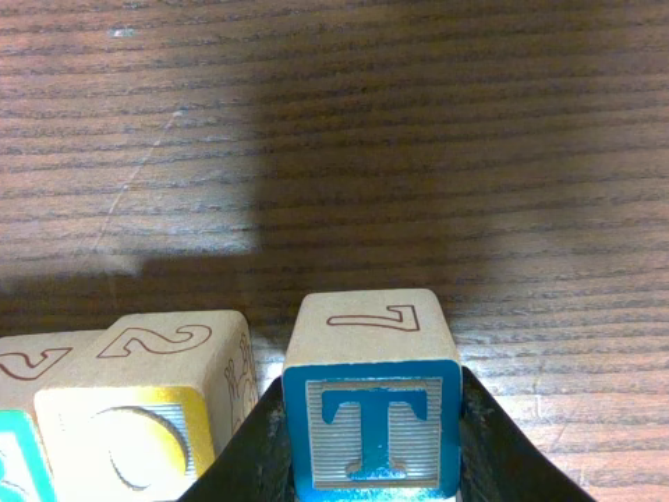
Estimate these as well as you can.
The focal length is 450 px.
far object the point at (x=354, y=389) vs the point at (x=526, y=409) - the point at (x=526, y=409)
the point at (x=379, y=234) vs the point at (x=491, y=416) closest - the point at (x=491, y=416)
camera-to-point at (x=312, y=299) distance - 0.10 metres
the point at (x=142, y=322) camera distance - 0.10 metres
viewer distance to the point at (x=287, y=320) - 0.11 metres
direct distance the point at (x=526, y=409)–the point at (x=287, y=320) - 0.06 metres
